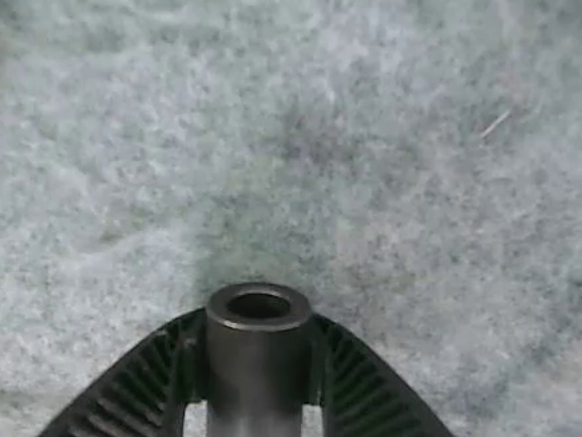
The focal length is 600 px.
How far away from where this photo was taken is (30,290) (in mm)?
123

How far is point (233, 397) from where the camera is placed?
107mm

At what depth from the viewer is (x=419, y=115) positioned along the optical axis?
0.108 m

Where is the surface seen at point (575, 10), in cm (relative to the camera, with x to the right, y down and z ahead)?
(4.7, -3.4, 10.1)

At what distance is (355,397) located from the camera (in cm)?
9.9

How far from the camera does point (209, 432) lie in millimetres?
114

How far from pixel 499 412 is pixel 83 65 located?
4.22 inches

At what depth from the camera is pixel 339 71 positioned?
10.6 centimetres

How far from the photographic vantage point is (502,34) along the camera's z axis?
10.2cm

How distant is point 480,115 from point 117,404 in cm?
7.8

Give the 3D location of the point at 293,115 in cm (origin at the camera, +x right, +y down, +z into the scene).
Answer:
(0.0, -1.8, 10.9)

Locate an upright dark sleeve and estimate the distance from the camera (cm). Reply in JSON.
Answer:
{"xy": [257, 398], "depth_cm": 10.6}

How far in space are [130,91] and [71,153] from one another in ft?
0.054

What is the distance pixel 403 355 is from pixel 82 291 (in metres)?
0.067

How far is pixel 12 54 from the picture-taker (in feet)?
0.350
